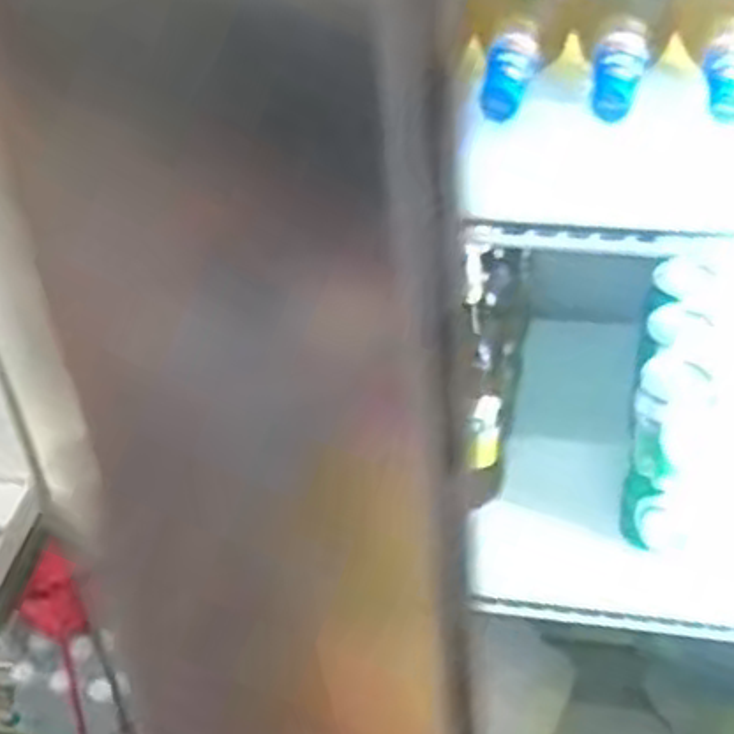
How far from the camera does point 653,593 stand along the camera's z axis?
0.957 m

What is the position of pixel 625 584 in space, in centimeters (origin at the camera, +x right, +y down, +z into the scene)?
(21.1, 17.8, 96.9)

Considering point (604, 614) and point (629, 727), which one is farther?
point (629, 727)

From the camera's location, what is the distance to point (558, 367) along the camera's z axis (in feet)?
3.794

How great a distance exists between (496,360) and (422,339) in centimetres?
86.2

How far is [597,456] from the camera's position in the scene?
1141 millimetres

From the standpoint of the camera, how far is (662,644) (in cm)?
116.6

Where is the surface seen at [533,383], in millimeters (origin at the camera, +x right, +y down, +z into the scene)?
(165, 17, 1183)

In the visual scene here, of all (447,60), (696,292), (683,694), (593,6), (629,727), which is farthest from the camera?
(629,727)

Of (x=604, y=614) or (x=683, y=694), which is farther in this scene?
(x=683, y=694)

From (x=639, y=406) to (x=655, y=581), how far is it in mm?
152

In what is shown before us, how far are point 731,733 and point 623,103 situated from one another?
63.9 centimetres

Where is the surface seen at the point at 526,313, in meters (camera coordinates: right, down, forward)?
(0.159, -0.053, 1.191)

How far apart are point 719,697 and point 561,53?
2.020 feet

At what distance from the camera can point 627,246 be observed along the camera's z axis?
72.8cm

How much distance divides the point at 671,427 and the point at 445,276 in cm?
84.4

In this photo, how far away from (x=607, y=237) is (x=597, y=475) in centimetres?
45.5

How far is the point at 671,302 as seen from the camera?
970mm

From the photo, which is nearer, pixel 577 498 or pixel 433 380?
pixel 433 380

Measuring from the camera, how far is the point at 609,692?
1359 millimetres

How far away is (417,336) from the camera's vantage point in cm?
12.1

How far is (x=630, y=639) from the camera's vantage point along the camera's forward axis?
1233 millimetres

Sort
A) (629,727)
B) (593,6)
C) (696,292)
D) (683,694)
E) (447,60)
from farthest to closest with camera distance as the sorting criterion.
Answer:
1. (629,727)
2. (683,694)
3. (696,292)
4. (593,6)
5. (447,60)
